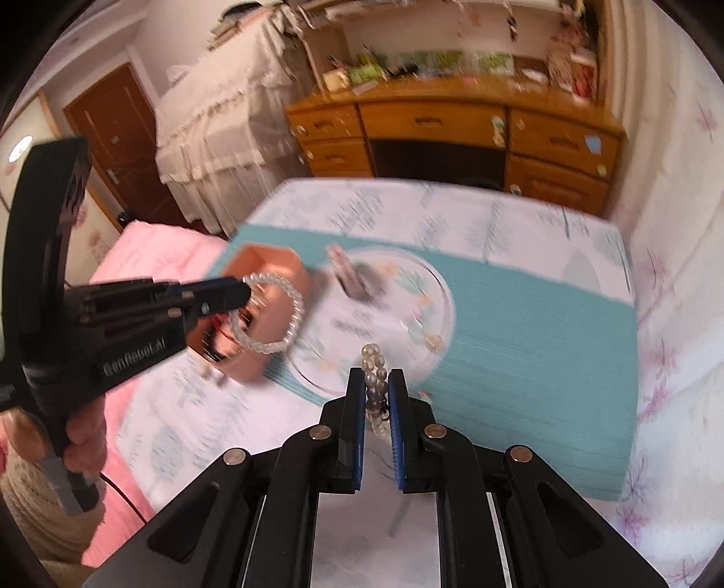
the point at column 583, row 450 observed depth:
183 millimetres
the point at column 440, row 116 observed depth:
667 millimetres
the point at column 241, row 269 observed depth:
392 millimetres
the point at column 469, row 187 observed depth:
832 millimetres
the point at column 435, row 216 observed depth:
392 millimetres
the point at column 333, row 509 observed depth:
208 millimetres
